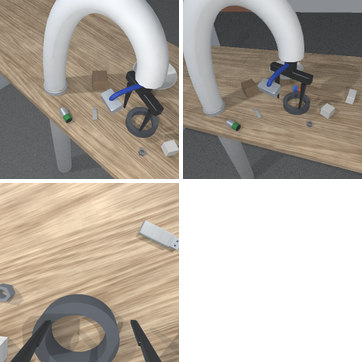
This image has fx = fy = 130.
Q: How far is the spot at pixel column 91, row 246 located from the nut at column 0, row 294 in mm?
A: Around 129 millimetres.
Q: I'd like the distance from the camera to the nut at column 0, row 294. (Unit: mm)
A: Around 172 millimetres.
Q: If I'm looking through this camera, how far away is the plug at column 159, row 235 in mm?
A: Around 140 millimetres.
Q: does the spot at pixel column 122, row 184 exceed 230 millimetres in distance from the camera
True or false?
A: False.
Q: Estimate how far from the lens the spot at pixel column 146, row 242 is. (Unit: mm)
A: Around 150 millimetres.
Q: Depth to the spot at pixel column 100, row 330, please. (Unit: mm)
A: Around 182 millimetres.
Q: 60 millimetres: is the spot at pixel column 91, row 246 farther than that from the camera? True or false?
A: True.
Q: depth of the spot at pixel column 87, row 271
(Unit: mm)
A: Around 163 millimetres.
